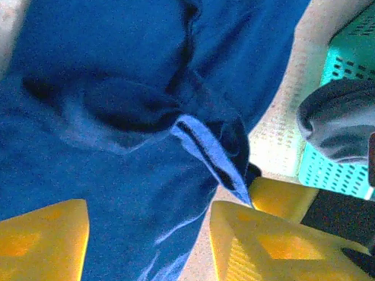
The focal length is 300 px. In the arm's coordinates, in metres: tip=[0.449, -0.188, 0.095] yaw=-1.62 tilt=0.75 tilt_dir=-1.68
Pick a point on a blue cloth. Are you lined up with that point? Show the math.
Blue cloth: pixel (121, 31)
Spot straight below the gripper: (51, 129)
Error right in the picture ≈ 0.049 m
Error up in the picture ≈ 0.034 m
Picture right, in the arm's axes = (cos(yaw), sin(yaw)) = (cos(-1.62), sin(-1.62)) = (-0.049, -0.999)
Picture up, in the arm's axes = (-sin(yaw), cos(yaw)) = (0.999, -0.049)
Move = error right * picture right + error up * picture up = 0.049 * (-0.049, -0.999) + 0.034 * (0.999, -0.049) = (0.032, -0.051) m
Goal = tip + move = (0.449, -0.188) + (0.032, -0.051) = (0.481, -0.239) m
Length of the move = sqrt(0.032^2 + (-0.051)^2) = 0.060 m
Lined up (within 0.02 m)? 0.060 >= 0.02, so no
